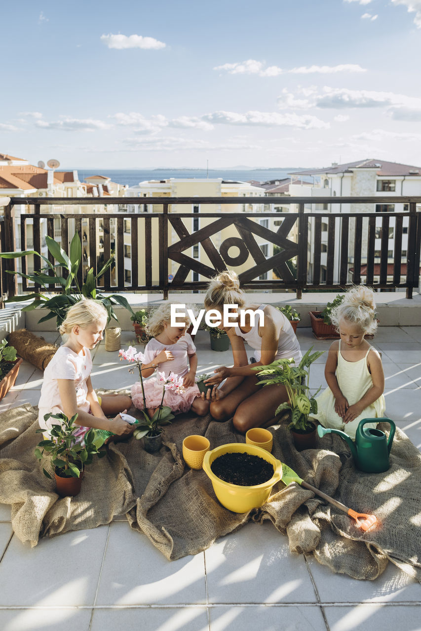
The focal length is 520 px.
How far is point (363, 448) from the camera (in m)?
2.365
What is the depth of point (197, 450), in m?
2.424
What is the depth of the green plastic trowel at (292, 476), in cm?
209.8
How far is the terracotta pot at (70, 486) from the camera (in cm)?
218.9
